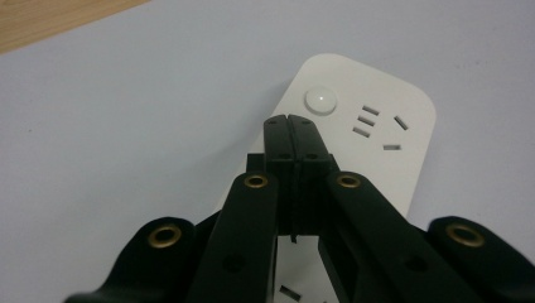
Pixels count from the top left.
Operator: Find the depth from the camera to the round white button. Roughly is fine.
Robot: 127 millimeters
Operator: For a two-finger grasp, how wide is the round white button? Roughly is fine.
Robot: 14 millimeters
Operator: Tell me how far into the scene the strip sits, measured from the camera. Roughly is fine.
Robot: 116 millimeters
